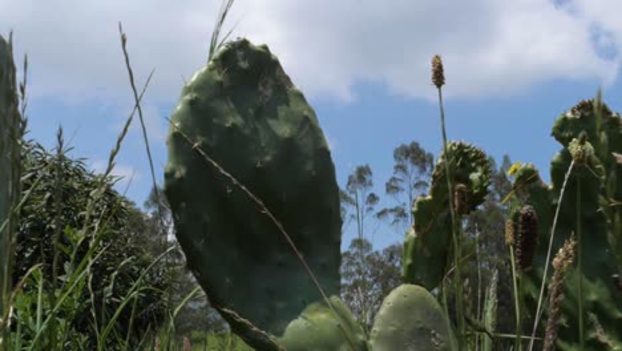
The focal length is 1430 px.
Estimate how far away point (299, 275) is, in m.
2.370
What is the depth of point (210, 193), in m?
2.322
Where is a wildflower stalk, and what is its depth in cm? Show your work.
Location: (456, 243)
Edge pixels: (437, 55), (461, 345)
Span in pixels = sqrt((461 - 437)^2 + (345 - 55)^2) = 291 px
Actual span ≈ 33.0 cm
Depth = focal length * actual span / span in pixels = 1430 * 33.0 / 291 = 162.2 cm
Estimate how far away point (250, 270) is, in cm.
236.5
